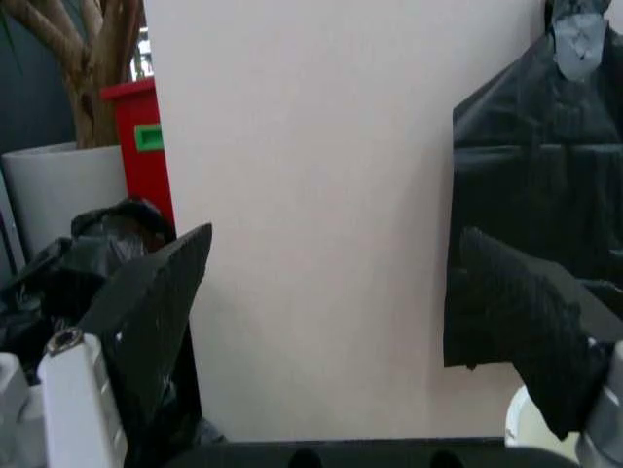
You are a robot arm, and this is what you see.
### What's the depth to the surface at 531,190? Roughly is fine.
approximately 42 cm

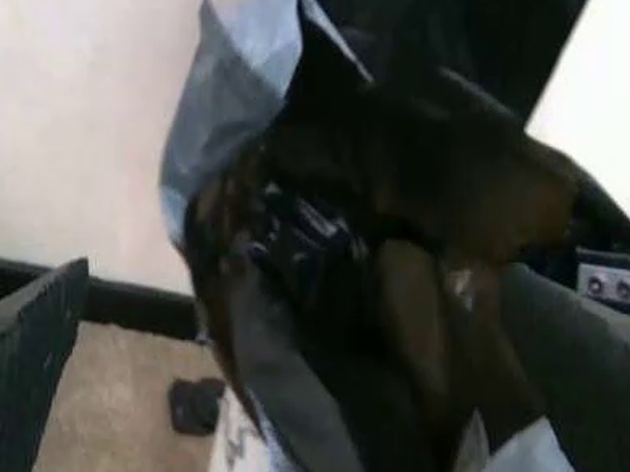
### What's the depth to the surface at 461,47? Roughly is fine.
approximately 49 cm

